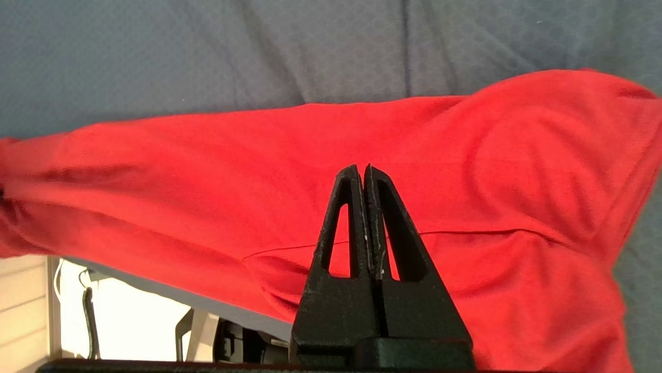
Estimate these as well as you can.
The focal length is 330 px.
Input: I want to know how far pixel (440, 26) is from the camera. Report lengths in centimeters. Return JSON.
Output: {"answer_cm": 20.4}
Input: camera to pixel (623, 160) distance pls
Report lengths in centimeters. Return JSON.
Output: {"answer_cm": 15.8}
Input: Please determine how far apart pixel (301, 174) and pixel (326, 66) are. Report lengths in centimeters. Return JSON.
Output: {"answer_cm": 7.8}
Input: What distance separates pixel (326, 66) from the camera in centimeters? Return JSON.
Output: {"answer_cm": 23.2}
